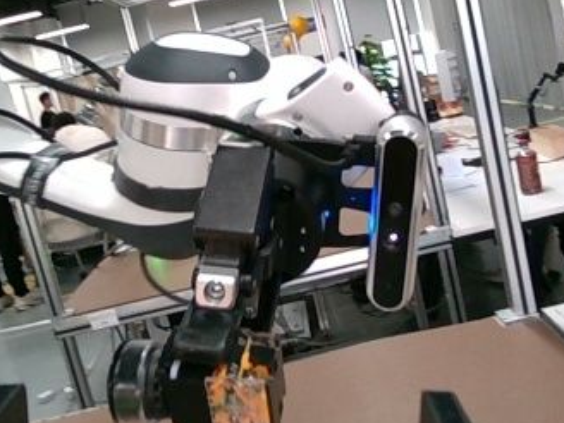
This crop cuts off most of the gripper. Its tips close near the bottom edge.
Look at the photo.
How far must I push the gripper forward so the fingertips line up with the switch at (243, 394), in cm? Number only. 21.4
